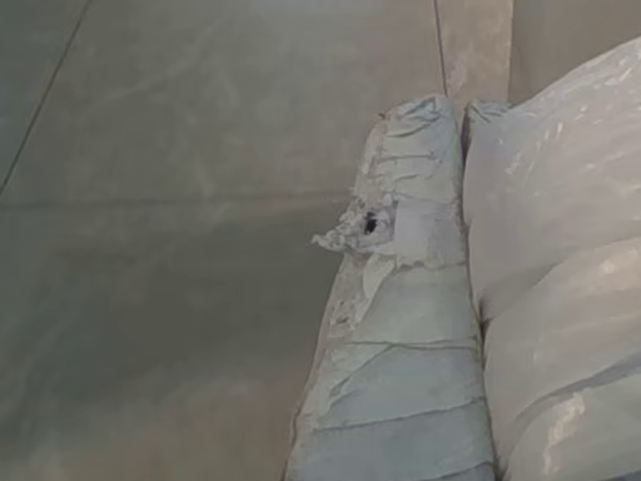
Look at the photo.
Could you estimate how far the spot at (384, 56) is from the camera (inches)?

About 50 inches

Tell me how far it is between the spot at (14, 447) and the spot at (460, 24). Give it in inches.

About 35 inches

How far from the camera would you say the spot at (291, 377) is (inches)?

About 35 inches

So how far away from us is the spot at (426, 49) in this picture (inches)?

About 50 inches

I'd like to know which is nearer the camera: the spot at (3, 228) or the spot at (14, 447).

The spot at (14, 447)

